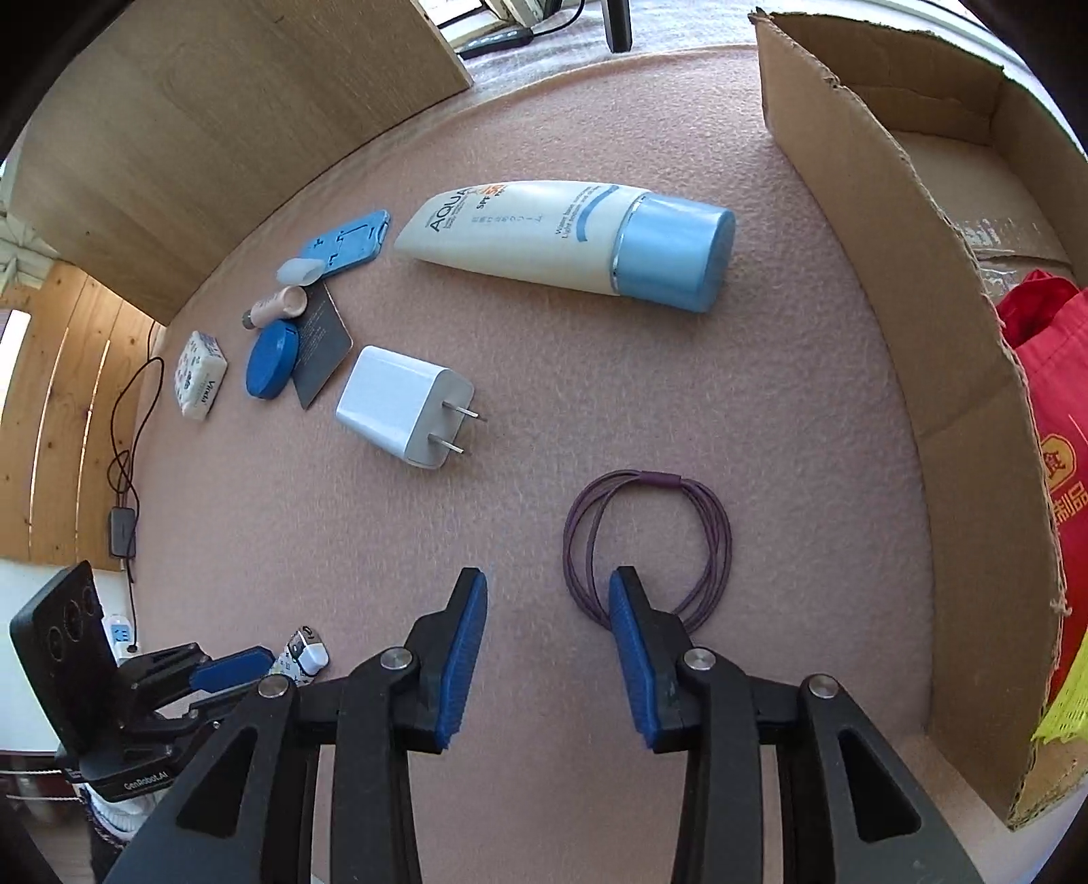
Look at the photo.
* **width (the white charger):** 1.3 inches
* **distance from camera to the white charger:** 5.5 inches
